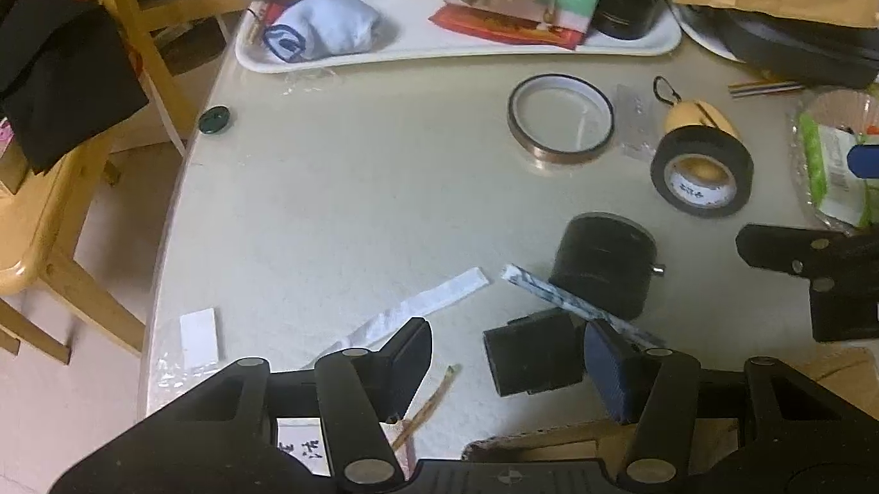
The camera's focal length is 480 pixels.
[request] If a scanner bar swept this photo starting at its right side, which would it pass over sooner, the black tape roll or the small black block at column 531, row 361?
[reply] The black tape roll.
[request] If a loop walks image rows from top to bottom, which of the black cylinder at column 602, row 261 or the black tape roll does it hit first?
[reply] The black tape roll.
[request] Would shifting the black tape roll a little to the left in the picture bring it closer to the small black block at column 531, row 361 there?
[reply] Yes.
[request] To centre the black cylinder at column 602, row 261, which direction would be productive to pan, right or left?
[reply] Right.
